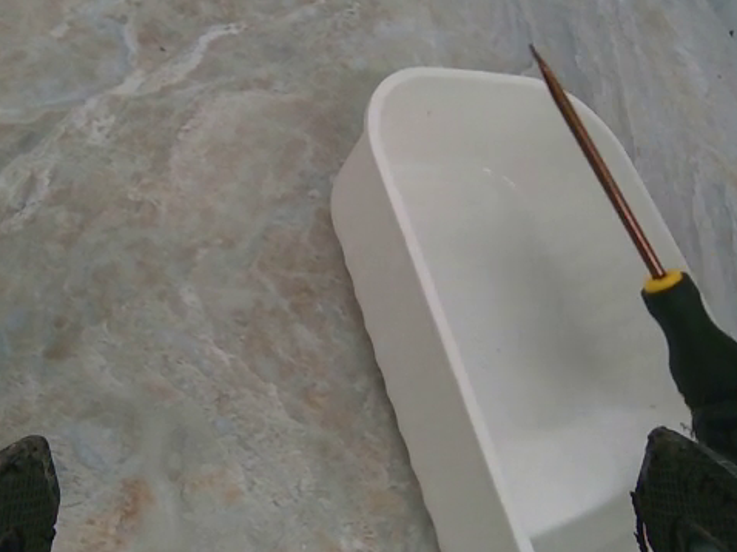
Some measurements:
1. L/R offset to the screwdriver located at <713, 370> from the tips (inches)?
right by 5.2
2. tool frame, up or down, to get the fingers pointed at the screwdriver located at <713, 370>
down
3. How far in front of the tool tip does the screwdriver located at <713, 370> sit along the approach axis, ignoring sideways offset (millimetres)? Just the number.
101
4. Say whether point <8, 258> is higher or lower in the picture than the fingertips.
higher
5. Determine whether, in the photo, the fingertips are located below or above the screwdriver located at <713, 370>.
below
